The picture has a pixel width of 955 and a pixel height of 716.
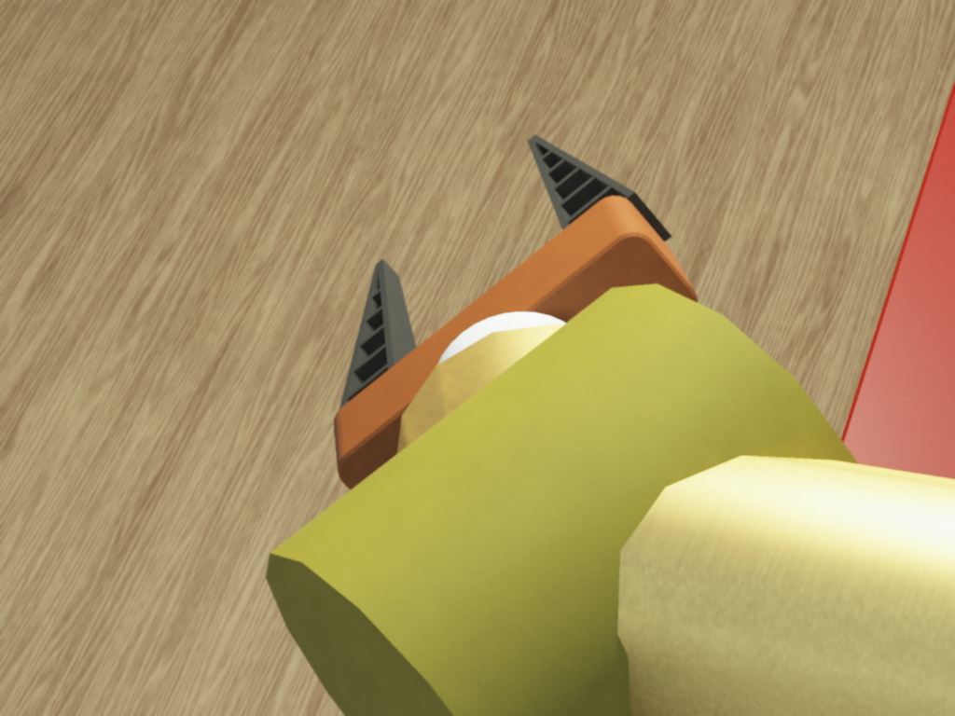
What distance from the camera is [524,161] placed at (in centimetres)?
224.8

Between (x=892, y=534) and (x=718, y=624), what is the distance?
41 mm

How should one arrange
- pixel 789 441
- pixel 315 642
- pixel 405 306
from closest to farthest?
pixel 789 441
pixel 315 642
pixel 405 306

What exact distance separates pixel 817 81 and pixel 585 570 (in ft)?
6.54

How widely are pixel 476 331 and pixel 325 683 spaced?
0.389 feet

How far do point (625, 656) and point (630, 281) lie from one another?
6.73 inches

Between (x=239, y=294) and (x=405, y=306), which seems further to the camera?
(x=239, y=294)

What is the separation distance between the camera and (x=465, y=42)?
235.0 cm

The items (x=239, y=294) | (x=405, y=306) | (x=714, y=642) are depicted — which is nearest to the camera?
(x=714, y=642)

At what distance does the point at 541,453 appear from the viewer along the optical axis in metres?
0.42

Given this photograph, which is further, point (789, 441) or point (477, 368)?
point (477, 368)

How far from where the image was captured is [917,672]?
36.4cm

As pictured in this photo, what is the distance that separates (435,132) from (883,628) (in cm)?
193.7

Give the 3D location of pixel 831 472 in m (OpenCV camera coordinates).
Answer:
(0.079, 0.025, 0.405)

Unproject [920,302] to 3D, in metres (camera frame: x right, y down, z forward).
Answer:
(0.267, -0.034, 1.103)

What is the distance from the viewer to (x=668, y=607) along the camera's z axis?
1.299 feet

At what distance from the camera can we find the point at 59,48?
2349mm

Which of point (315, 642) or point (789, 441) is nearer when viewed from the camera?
point (789, 441)

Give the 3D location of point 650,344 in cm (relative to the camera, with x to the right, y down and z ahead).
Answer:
(4.1, -0.3, 43.5)

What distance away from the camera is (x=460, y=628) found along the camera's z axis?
0.39m

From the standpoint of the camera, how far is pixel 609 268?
54.4 cm

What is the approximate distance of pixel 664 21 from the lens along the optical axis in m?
2.37

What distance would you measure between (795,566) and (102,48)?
6.852 ft
